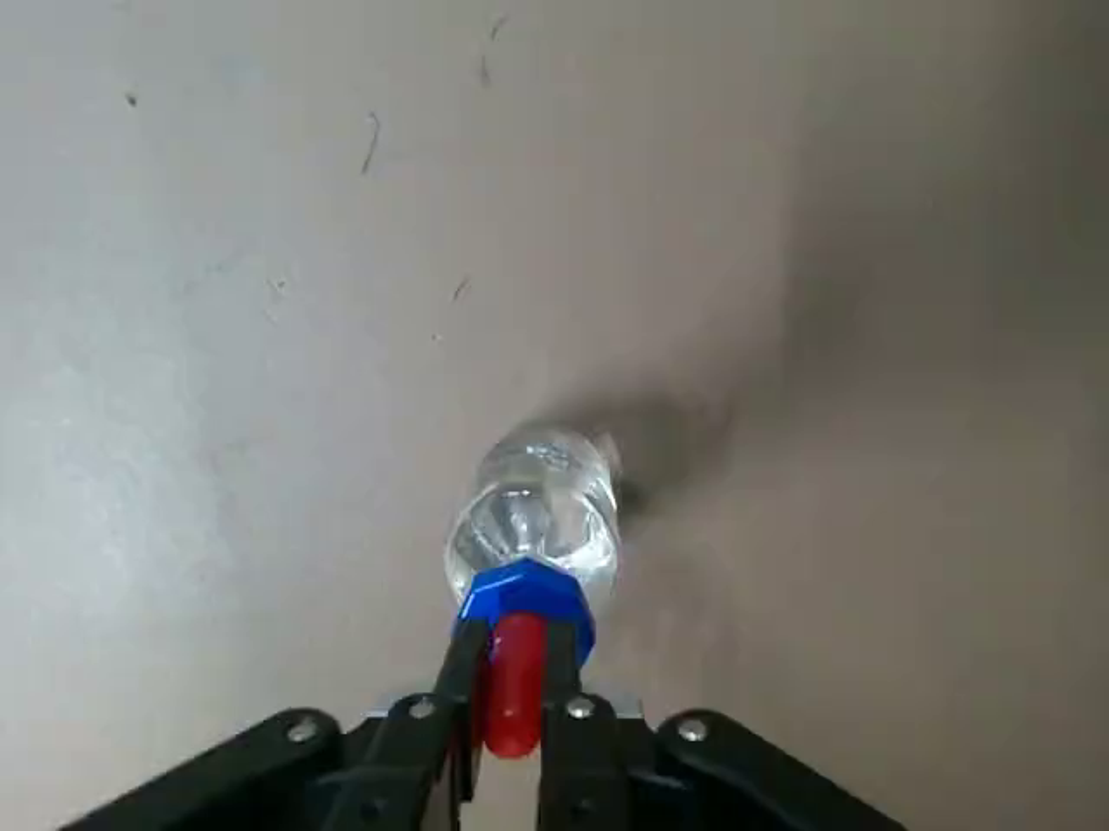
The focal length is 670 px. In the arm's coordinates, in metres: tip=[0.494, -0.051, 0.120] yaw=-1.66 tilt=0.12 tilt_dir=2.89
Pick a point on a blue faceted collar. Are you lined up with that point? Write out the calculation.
Blue faceted collar: at (529, 592)
Spot straight below the gripper: (519, 653)
Error right in the image: about 0.001 m
Error up in the image: about 0.009 m
Image right, in the arm's axes = (cos(yaw), sin(yaw)) = (cos(-1.66), sin(-1.66)) = (-0.089, -0.996)
Image up, in the arm's axes = (-sin(yaw), cos(yaw)) = (0.996, -0.089)
Move = error right * image right + error up * image up = 0.001 * (-0.089, -0.996) + 0.009 * (0.996, -0.089) = (0.009, -0.002) m
Target = tip + move = (0.494, -0.051) + (0.009, -0.002) = (0.503, -0.053) m
Distance to move = sqrt(0.009^2 + (-0.002)^2) = 0.009 m
Lined up (within 0.02 m)? 0.009 < 0.02, so yes
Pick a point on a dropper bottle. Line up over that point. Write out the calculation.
Dropper bottle: at (538, 511)
Spot straight below the gripper: (519, 653)
Error right in the image: about 0.001 m
Error up in the image: about 0.013 m
Image right, in the arm's axes = (cos(yaw), sin(yaw)) = (cos(-1.66), sin(-1.66)) = (-0.089, -0.996)
Image up, in the arm's axes = (-sin(yaw), cos(yaw)) = (0.996, -0.089)
Move = error right * image right + error up * image up = 0.001 * (-0.089, -0.996) + 0.013 * (0.996, -0.089) = (0.013, -0.002) m
Target = tip + move = (0.494, -0.051) + (0.013, -0.002) = (0.507, -0.053) m
Distance to move = sqrt(0.013^2 + (-0.002)^2) = 0.013 m
Lined up before the move (within 0.02 m)? 0.013 < 0.02, so yes
